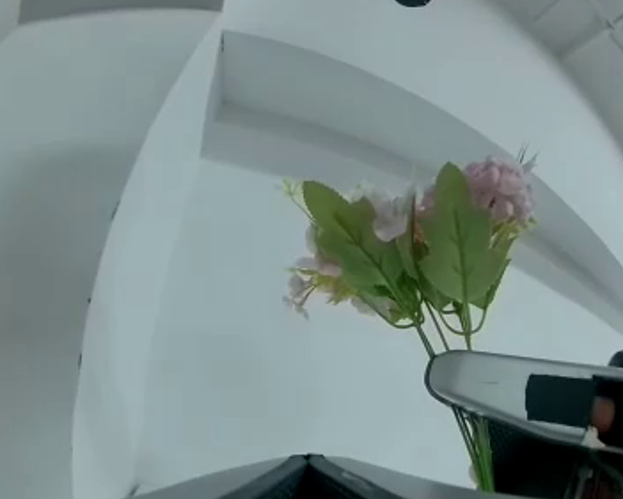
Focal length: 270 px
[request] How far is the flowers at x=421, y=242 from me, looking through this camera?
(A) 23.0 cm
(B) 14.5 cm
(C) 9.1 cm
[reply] (B)
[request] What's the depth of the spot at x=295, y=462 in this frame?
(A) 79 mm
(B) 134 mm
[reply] (A)
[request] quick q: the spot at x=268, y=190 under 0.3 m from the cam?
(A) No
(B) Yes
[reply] (A)
